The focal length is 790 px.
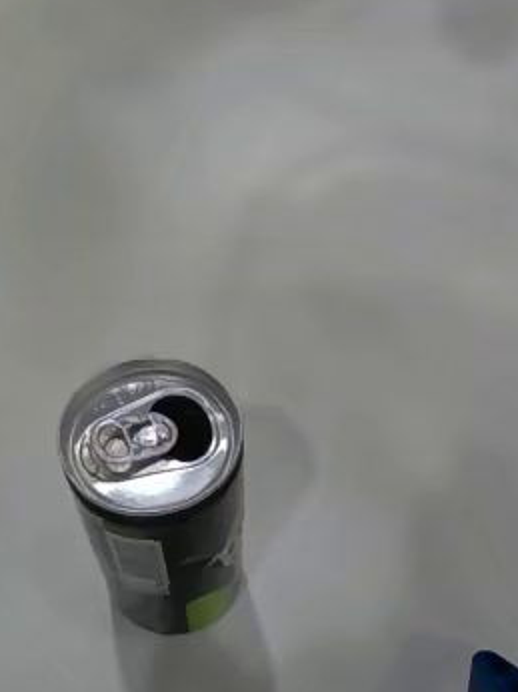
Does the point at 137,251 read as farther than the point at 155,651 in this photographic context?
Yes

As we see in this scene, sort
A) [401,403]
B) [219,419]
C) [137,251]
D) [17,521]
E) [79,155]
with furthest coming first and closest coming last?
[79,155], [137,251], [401,403], [17,521], [219,419]

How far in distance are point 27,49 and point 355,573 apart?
39.5 centimetres

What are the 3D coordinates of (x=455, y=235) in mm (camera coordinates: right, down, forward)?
(97, -54, 416)

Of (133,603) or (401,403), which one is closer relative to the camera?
(133,603)

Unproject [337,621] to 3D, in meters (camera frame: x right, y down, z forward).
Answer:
(0.030, 0.104, 0.289)

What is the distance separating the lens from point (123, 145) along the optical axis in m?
0.458

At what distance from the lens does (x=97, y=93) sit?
48.7 centimetres

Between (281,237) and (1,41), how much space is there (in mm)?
249

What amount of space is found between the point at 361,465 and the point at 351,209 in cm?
15.3

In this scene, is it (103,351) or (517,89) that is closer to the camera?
(103,351)

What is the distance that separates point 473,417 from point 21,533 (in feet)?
0.651

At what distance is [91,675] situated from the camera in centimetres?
27.3

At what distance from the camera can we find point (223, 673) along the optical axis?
0.275 m

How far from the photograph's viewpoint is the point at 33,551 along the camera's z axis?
30.3 centimetres

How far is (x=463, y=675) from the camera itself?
0.278 m

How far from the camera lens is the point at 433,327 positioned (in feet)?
1.243

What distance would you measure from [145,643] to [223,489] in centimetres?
10.4

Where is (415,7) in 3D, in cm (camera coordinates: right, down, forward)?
(9.7, -21.1, 54.1)

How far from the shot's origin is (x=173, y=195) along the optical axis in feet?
1.420

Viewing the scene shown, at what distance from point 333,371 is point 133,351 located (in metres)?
0.093

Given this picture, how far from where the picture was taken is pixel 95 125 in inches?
18.43

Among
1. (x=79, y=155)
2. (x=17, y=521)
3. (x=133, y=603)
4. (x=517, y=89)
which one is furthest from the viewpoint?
(x=517, y=89)
